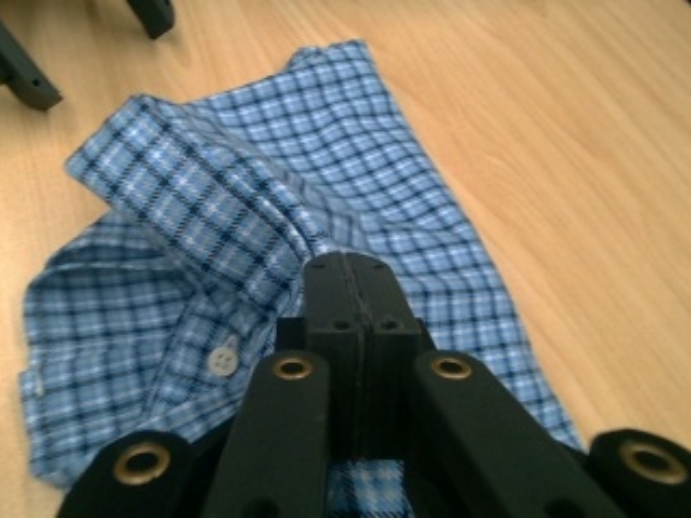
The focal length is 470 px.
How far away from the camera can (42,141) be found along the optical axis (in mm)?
205

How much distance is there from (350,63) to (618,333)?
7.89 inches

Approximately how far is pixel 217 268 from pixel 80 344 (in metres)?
0.059

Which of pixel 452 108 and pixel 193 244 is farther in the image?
pixel 452 108

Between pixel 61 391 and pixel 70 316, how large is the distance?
0.029 m

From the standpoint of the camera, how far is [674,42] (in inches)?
16.44

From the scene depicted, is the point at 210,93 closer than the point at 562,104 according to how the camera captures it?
Yes

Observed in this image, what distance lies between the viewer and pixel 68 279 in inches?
6.80

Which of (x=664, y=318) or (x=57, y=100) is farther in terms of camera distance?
(x=664, y=318)

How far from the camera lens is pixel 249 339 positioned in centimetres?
17.2

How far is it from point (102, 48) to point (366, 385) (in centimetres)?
25.1

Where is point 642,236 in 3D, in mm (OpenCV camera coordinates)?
(168, -13, 283)

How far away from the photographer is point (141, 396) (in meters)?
0.162

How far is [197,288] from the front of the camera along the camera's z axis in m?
0.180

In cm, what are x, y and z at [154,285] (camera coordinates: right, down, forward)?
(-7.7, 1.1, 18.3)

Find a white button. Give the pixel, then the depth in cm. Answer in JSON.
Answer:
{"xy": [223, 359], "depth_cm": 16.9}

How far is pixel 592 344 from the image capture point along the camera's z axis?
0.235 meters

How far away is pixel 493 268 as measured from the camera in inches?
9.05
